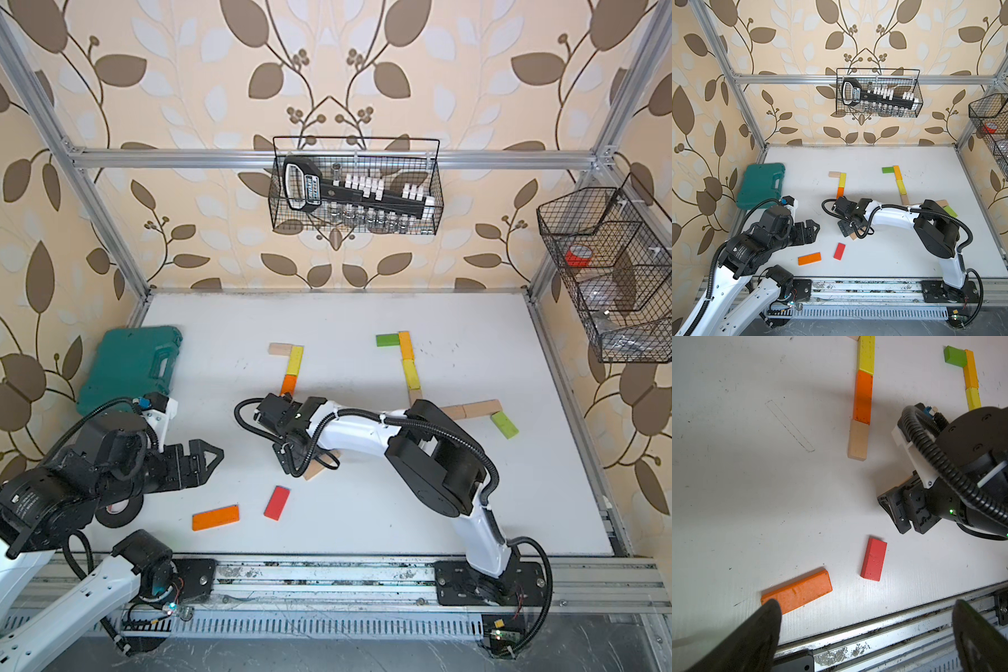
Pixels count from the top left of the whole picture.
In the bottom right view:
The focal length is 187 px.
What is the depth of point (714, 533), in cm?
23.1
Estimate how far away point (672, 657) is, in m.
0.205
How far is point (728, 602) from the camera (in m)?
0.230
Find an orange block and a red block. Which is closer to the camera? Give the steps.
Orange block: at (797, 591), depth ≈ 25.1 cm
Red block: at (873, 559), depth ≈ 30.1 cm
Depths: 25.1 < 30.1
Answer: orange block
